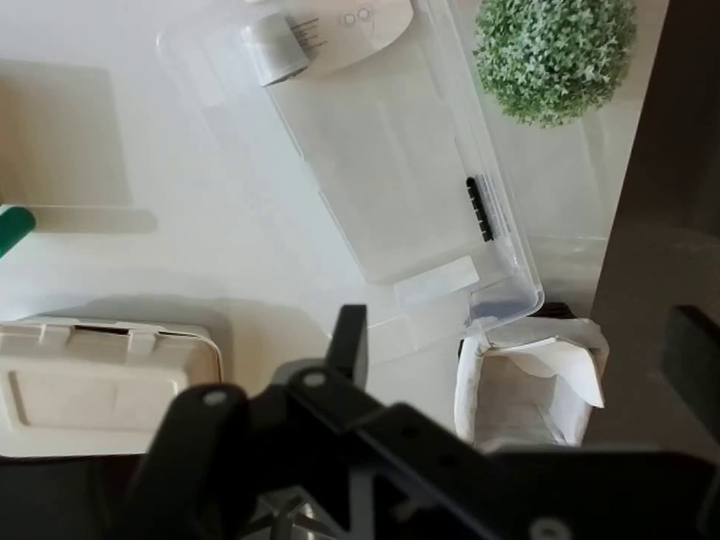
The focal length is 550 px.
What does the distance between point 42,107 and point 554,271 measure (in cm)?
52.9

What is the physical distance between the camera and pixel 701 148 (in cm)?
119.1

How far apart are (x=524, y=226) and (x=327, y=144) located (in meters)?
0.223

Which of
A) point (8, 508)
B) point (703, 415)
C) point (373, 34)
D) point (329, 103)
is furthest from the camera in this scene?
point (8, 508)

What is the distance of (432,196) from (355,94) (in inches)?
5.00

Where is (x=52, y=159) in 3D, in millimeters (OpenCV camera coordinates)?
(-288, -104, 548)

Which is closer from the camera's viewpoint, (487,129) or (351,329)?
(351,329)

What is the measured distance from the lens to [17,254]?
602mm

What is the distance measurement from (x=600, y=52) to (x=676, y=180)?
101.1 centimetres

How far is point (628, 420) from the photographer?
161.2 cm

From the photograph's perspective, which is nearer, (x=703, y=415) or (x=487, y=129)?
(x=703, y=415)

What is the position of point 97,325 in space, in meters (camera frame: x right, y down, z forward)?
(-0.270, 0.057, 0.596)

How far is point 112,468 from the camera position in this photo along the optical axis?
4.057 ft

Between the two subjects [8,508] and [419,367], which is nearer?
[419,367]

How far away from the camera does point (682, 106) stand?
3.766 feet

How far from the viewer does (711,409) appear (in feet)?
0.420

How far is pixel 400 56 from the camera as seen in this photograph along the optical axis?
19.29 inches

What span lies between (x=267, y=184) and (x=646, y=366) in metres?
1.364

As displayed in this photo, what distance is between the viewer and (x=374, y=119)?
0.519 m

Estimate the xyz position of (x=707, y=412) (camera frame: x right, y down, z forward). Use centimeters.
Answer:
(8.6, 3.5, 12.9)

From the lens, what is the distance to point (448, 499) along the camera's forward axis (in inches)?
2.97

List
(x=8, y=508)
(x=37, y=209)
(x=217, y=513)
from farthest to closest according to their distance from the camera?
(x=8, y=508) > (x=37, y=209) > (x=217, y=513)

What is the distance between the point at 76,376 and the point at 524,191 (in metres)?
0.495
